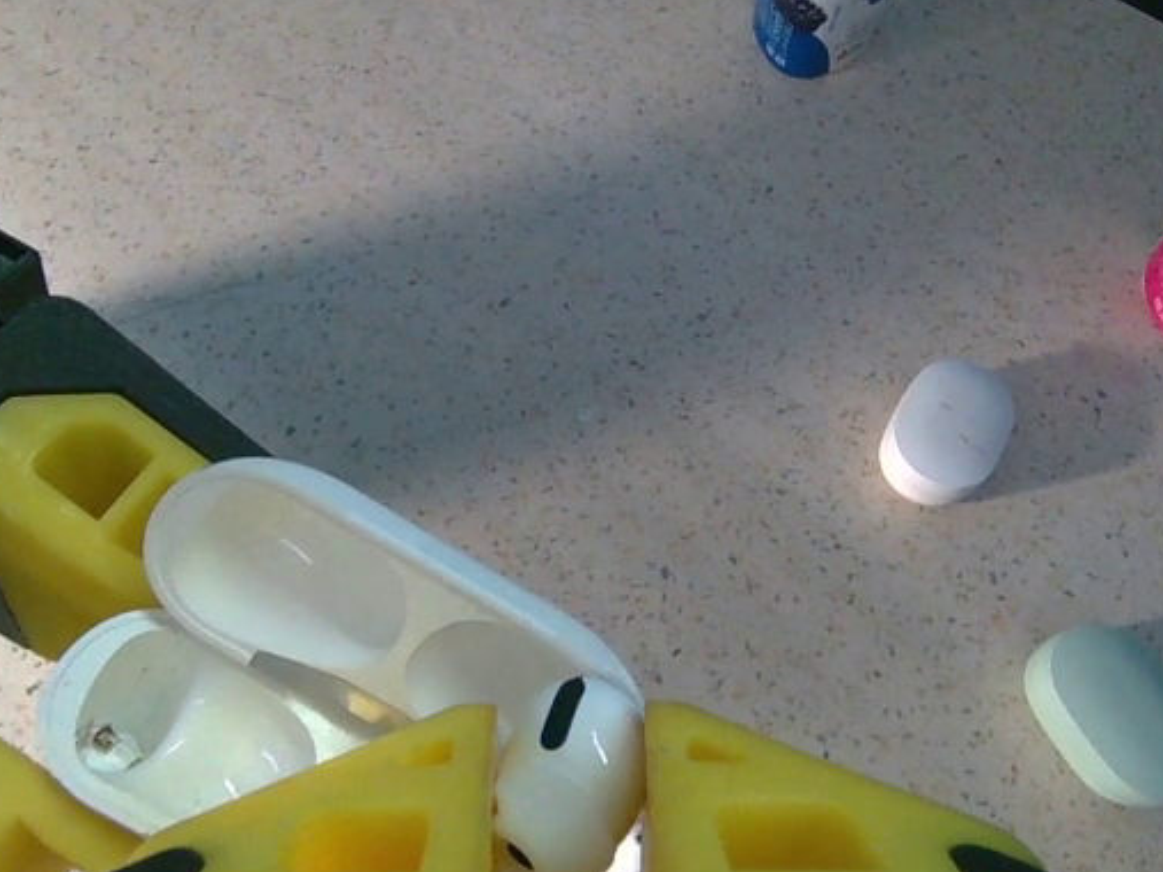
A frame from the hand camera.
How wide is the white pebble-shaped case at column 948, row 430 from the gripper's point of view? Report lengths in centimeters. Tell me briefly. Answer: Around 4.1 centimetres, I'd say.
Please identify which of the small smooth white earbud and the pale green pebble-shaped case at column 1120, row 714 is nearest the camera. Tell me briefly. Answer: The small smooth white earbud is closer to the camera.
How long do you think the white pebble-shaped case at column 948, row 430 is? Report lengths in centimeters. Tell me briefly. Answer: My estimate is 5.9 centimetres.
